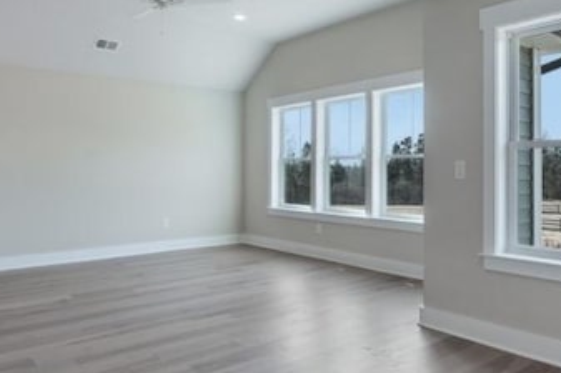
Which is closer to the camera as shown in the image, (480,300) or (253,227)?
(480,300)

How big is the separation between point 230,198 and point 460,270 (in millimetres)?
5081

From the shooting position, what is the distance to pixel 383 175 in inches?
235

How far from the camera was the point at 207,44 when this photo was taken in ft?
22.1

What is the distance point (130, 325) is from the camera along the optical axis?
3978 mm

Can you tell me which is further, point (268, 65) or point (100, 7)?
point (268, 65)

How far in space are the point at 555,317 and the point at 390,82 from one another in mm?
3338

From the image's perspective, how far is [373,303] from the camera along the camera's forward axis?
14.6 feet

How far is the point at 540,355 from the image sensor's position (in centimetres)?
303

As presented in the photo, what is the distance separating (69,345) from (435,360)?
96.8 inches

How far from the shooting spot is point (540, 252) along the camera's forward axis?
125 inches

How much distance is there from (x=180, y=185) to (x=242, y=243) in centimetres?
135

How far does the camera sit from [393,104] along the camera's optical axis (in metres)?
5.86

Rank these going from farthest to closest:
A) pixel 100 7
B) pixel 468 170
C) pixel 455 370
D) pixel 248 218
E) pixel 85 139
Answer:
pixel 248 218, pixel 85 139, pixel 100 7, pixel 468 170, pixel 455 370

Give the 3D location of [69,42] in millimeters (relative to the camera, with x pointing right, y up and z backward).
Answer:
(-2491, 1716, -6141)

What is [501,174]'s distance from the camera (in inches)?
130

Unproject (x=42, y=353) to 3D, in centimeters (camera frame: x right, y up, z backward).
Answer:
(-154, -109, -341)

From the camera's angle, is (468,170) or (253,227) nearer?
(468,170)

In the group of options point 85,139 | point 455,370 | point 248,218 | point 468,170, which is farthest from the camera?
point 248,218

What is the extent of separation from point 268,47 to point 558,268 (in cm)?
535

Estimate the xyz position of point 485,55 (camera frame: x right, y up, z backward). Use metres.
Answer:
(1.41, 0.90, -3.32)

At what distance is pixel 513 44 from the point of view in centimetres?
330

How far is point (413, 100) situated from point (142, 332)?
3766mm
